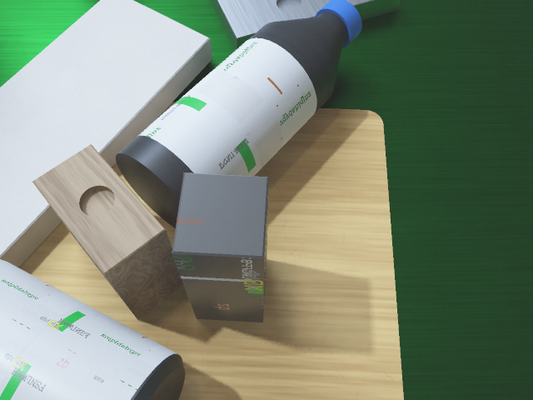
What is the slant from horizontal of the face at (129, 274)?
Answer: 90°
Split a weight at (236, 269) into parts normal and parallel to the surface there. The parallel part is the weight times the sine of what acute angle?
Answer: 90°
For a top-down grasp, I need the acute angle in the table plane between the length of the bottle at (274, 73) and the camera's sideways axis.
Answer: 51°
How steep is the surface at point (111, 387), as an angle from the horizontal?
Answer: 17°
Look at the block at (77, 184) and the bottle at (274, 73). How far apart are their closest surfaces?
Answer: 1.1 centimetres
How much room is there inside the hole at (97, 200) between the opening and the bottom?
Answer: 0.4 centimetres
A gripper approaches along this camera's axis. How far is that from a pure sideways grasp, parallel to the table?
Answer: 62°
